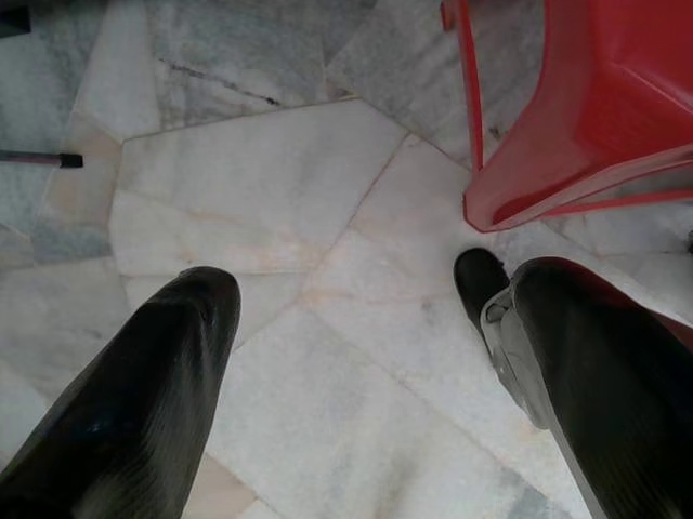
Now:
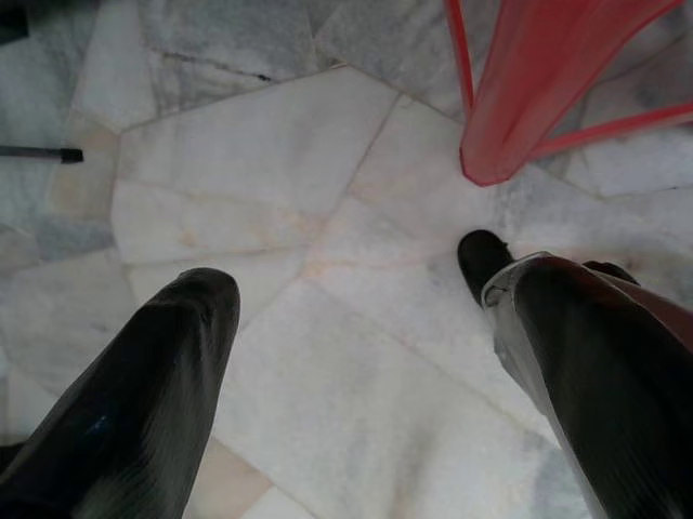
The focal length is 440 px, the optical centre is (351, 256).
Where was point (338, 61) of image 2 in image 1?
[348, 92]
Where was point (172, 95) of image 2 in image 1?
[178, 109]
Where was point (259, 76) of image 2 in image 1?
[267, 99]
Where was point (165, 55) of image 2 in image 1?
[172, 68]
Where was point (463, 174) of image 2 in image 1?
[465, 219]
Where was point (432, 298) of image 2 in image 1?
[425, 336]
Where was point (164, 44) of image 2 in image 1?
[171, 56]
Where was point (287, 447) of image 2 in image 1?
[274, 464]
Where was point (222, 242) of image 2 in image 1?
[221, 263]
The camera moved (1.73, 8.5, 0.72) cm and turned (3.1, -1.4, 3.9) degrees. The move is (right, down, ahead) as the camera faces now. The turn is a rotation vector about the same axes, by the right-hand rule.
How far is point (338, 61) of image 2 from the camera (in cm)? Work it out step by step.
Same point in image 1: (348, 92)
Lens distortion: small
Without the rotation = (348, 92) rotated by (-3.1, 1.4, -3.9) degrees = (349, 119)
Shift in y = 119 - 61 = 58 px
Pixels from centre = 119 - 256 = -137 px
Depth = (focal length · move down - pixels from centre · move ahead) / shift = (440 · 8.5 - (-137) · 0.72) / 58 = (3740 - (-98.64)) / 58 = 3838.64 / 58 = 66.2 cm
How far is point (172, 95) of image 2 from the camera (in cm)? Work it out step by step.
Same point in image 1: (178, 109)
Lens distortion: small
Without the rotation = (178, 109) rotated by (-3.1, 1.4, -3.9) degrees = (184, 148)
Shift in y = 148 - 95 = 53 px
Pixels from centre = 148 - 256 = -108 px
Depth = (focal length · move down - pixels from centre · move ahead) / shift = (440 · 8.5 - (-108) · 0.72) / 53 = (3740 - (-77.76)) / 53 = 3817.76 / 53 = 72.0 cm
